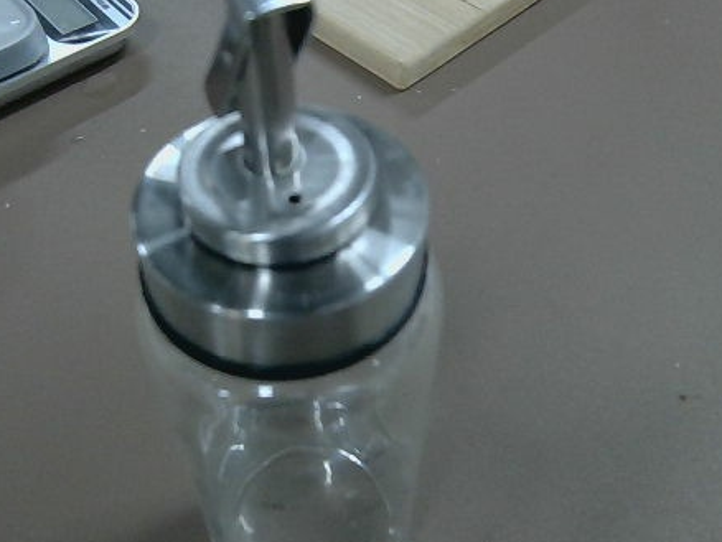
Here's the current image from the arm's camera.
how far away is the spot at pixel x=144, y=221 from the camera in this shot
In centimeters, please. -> 12.5 centimeters
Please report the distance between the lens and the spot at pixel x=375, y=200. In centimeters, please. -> 12.3 centimeters
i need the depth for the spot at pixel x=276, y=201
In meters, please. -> 0.118 meters
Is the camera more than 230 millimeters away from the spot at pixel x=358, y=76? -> Yes
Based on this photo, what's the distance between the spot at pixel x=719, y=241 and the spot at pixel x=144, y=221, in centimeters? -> 28.2 centimeters
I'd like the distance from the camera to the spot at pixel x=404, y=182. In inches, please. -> 5.1 inches
